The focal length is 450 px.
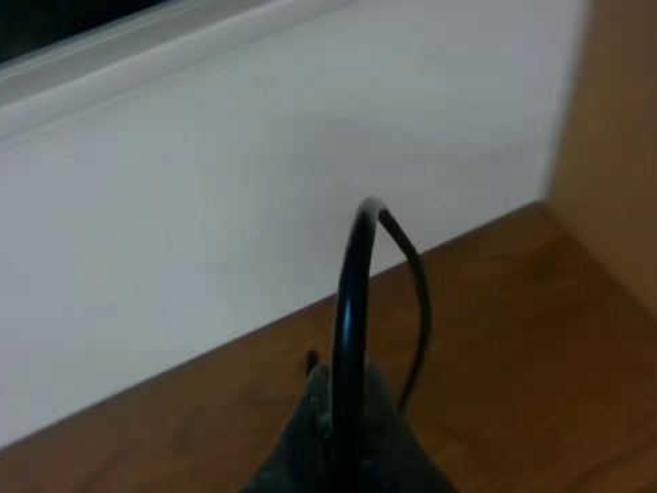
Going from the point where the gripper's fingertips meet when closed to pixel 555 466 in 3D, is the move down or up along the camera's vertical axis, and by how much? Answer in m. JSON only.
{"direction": "down", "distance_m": 0.183}

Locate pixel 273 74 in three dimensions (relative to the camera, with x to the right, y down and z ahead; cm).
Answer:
(-4.4, -13.6, 35.2)

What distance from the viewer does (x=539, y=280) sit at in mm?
555

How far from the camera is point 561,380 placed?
481mm

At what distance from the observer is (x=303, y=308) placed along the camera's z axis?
0.594 m

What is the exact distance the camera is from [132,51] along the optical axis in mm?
311

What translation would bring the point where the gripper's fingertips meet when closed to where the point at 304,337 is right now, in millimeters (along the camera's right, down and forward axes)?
(-31, 82, 474)

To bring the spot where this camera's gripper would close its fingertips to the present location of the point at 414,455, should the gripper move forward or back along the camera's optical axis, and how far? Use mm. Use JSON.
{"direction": "back", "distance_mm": 35}

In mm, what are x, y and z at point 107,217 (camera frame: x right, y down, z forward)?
(-190, -25, 381)

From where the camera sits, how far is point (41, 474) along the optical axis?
0.526 m

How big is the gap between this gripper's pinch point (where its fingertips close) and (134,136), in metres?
0.314

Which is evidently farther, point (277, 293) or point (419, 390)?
point (277, 293)

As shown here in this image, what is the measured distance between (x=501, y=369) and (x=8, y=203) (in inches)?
19.70

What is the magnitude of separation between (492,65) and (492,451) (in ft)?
1.275

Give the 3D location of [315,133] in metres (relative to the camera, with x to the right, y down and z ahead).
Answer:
(-0.012, -0.103, 0.406)

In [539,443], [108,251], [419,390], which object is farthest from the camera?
[419,390]

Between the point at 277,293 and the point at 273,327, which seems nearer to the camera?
the point at 277,293

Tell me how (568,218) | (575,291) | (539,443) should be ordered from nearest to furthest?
(539,443) < (575,291) < (568,218)

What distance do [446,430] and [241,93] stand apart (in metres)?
0.392

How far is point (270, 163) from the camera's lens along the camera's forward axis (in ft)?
1.343

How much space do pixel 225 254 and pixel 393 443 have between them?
1.374 feet

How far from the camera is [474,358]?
513mm

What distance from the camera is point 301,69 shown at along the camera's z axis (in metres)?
0.358

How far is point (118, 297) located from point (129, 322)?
4.4 cm

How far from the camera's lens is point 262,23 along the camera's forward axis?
32.4cm

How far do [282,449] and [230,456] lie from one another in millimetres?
495

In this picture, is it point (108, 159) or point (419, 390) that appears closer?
point (108, 159)
